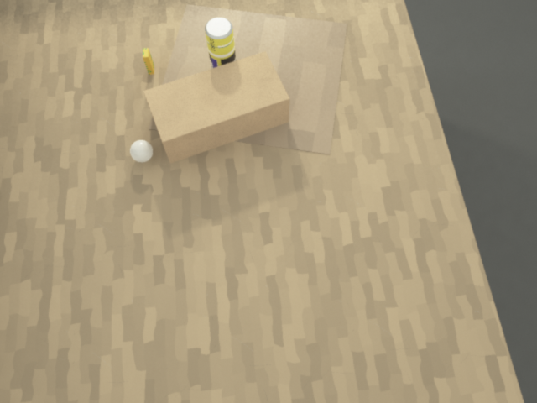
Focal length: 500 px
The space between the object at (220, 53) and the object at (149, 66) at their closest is 12 cm.
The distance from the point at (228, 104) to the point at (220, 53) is 11 cm.
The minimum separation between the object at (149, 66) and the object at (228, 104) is 10 cm.
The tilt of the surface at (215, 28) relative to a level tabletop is 0°.
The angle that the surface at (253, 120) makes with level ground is 90°.
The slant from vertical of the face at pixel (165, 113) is 90°.
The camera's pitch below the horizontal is 66°.
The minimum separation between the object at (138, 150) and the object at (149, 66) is 18 cm.
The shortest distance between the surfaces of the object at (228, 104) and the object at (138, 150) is 2 cm.
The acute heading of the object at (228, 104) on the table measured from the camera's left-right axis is 22°.
